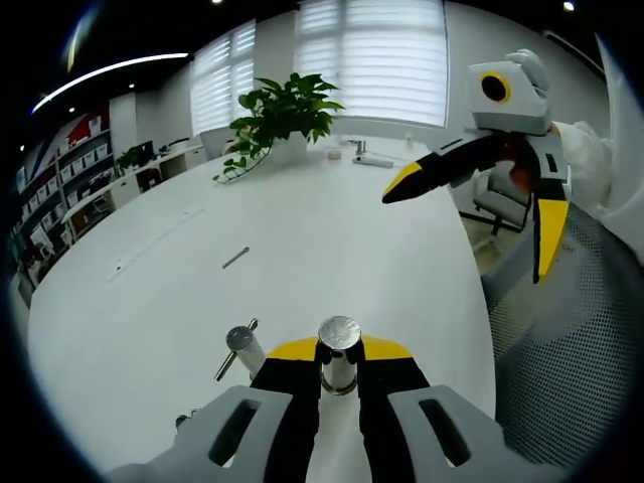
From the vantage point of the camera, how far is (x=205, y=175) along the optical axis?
2.384 feet

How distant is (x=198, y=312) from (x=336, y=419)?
18.6 centimetres

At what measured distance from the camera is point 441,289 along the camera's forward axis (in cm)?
23.7

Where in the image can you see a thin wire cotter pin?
(222, 367)

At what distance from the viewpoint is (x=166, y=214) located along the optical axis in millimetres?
428

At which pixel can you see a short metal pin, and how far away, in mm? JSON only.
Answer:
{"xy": [339, 355], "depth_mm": 91}

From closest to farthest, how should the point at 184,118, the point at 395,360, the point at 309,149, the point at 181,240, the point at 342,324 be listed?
the point at 395,360
the point at 342,324
the point at 181,240
the point at 309,149
the point at 184,118

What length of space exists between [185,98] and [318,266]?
473.7 cm

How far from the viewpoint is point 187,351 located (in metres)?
0.158

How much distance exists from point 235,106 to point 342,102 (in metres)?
1.733

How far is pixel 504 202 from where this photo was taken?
4.244 ft

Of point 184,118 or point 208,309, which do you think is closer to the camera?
point 208,309

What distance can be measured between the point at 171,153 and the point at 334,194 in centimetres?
354.8

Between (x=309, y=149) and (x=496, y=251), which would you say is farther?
(x=496, y=251)

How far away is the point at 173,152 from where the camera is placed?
2451mm

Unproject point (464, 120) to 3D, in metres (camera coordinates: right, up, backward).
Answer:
(1.304, 1.267, -1.588)

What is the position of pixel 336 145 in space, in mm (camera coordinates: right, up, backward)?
(7, 580, -1142)

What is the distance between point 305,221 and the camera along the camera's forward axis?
0.374m

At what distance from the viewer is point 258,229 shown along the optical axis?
0.353 metres
